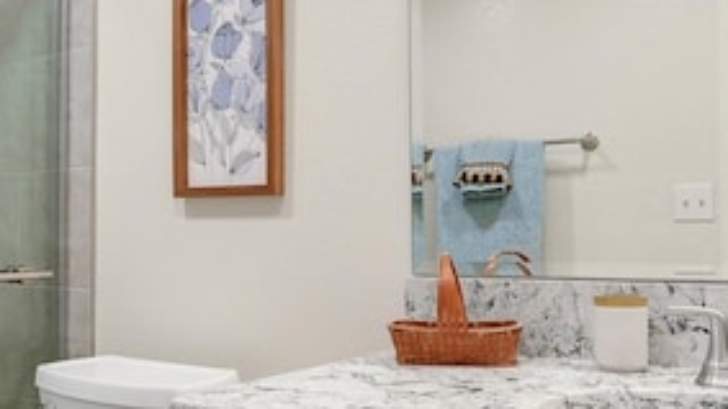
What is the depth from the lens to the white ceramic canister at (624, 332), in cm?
130.2
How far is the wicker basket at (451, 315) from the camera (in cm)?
136.2
